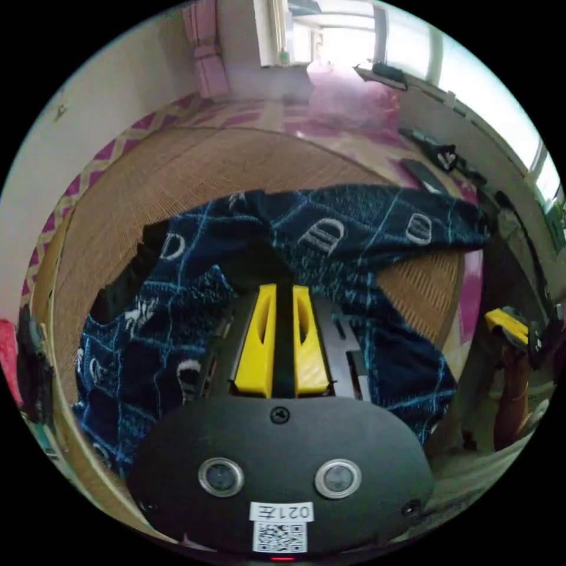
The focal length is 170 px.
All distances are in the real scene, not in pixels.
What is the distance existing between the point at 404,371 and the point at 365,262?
0.169 meters

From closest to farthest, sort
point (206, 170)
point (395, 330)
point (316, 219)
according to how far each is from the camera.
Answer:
point (395, 330) < point (316, 219) < point (206, 170)

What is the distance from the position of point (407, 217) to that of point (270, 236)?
0.897 ft

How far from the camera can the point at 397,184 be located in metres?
0.337

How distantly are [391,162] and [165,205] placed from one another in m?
0.708

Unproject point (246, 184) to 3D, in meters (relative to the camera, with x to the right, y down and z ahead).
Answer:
(-0.090, -0.241, 0.339)

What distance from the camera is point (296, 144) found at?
1.337 ft

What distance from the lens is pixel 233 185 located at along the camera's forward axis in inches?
13.47

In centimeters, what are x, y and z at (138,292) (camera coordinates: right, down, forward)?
(-28.5, 0.8, 24.8)

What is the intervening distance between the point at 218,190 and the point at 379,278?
392 mm

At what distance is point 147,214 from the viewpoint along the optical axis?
13.49 inches

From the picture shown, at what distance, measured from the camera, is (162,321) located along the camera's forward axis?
230 mm

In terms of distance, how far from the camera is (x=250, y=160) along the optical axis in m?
0.380

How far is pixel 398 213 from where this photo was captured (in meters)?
0.269

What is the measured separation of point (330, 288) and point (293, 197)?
202mm

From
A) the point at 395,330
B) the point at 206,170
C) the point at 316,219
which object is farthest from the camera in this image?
the point at 206,170

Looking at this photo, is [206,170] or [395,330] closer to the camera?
[395,330]

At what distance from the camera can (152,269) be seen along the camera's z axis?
26.1 cm

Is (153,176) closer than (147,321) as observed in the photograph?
No

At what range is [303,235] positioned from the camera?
10.56 inches

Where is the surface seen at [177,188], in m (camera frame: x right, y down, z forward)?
(-0.314, -0.289, 0.370)

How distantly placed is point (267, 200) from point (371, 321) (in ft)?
0.939
